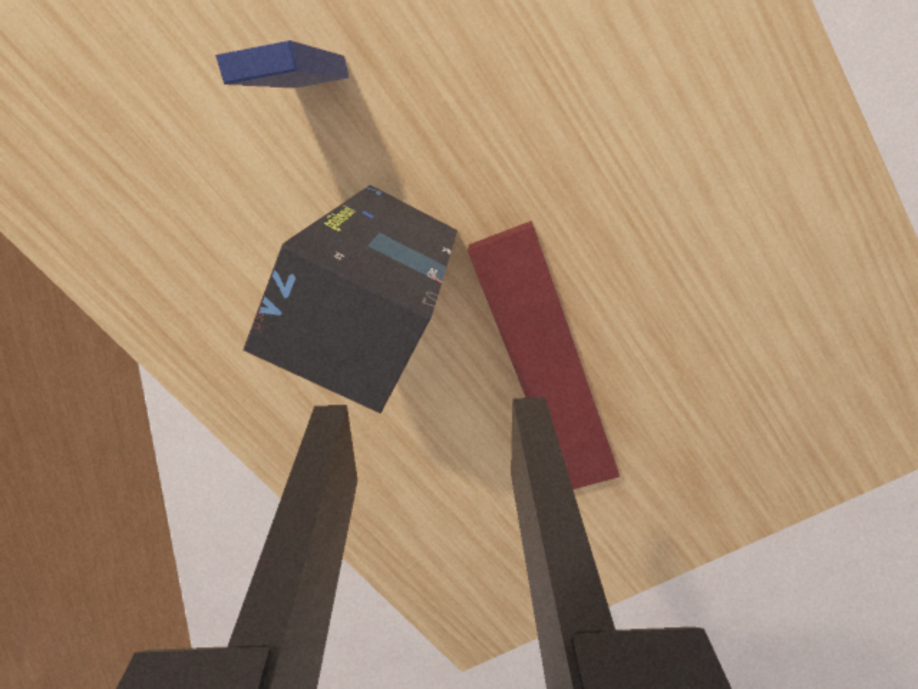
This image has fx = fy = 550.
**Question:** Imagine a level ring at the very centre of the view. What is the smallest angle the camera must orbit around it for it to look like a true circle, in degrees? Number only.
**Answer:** 24

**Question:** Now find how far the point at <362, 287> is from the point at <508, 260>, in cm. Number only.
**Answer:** 12

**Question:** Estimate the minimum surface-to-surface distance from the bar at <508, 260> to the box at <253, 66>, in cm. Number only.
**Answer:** 9

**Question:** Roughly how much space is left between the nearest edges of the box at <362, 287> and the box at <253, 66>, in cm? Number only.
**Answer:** 5

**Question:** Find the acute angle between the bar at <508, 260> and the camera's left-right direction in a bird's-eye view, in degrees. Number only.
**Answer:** 68

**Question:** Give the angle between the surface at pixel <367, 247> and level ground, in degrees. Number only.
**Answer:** 90

